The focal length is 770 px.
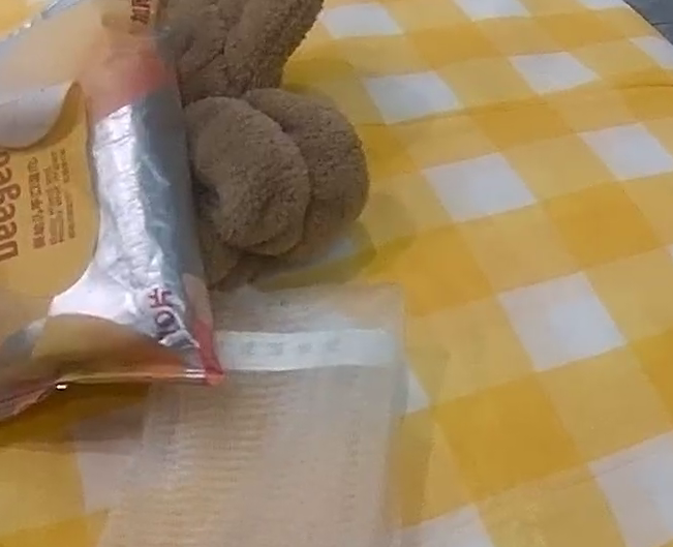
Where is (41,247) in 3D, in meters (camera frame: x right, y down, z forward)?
(-0.070, -0.008, 0.176)

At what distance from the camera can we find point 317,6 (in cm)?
21.5

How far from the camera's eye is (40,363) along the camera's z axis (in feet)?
0.563

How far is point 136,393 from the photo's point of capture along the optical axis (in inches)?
7.72

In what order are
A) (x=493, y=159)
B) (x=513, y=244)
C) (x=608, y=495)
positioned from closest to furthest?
(x=608, y=495) → (x=513, y=244) → (x=493, y=159)

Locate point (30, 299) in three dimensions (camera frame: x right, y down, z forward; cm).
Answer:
(-7.2, 0.5, 17.4)

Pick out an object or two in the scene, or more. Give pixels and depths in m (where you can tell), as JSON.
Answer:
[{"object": "brown plush toy", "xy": [266, 121], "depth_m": 0.200}, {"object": "yellow checked tablecloth", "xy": [659, 328], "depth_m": 0.207}, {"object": "flat translucent white mesh sheet", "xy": [276, 473]}]

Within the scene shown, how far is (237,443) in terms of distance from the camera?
183 mm

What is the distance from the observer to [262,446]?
0.598ft

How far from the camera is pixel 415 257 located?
226 mm

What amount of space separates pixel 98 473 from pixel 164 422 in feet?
0.070

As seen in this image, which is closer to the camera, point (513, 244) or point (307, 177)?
point (307, 177)

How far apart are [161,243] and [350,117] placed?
118 mm

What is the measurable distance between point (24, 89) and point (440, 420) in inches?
5.31

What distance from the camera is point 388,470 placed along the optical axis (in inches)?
6.99

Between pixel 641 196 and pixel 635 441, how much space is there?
92 millimetres

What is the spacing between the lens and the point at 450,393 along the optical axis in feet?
0.642

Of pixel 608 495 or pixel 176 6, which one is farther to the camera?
pixel 176 6
